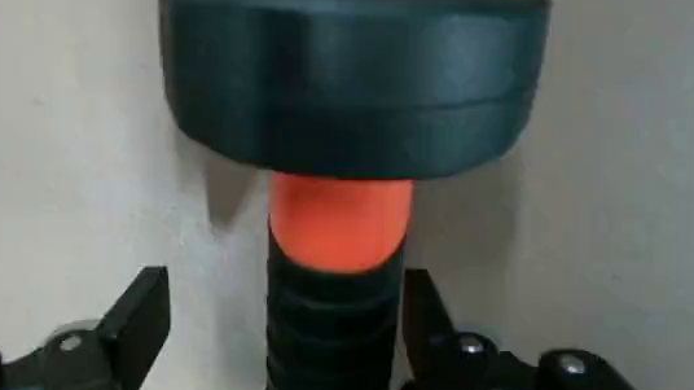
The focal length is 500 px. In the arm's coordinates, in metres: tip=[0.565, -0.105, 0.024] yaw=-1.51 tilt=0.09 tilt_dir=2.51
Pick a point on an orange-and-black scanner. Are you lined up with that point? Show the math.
Orange-and-black scanner: at (355, 20)
Where the gripper would land: (289, 288)
Gap right in the image ≈ 0.020 m
Gap up in the image ≈ 0.081 m
Image right, in the arm's axes = (cos(yaw), sin(yaw)) = (cos(-1.51), sin(-1.51)) = (0.061, -0.998)
Image up, in the arm's axes = (-sin(yaw), cos(yaw)) = (0.998, 0.061)
Move = gap right × image right + gap up × image up = 0.020 × (0.061, -0.998) + 0.081 × (0.998, 0.061) = (0.082, -0.015) m
New position = tip + move = (0.565, -0.105) + (0.082, -0.015) = (0.647, -0.120) m
Length of the move = √(0.082² + (-0.015)²) = 0.083 m
Lined up (within 0.02 m)? 0.083 ≥ 0.02, so no
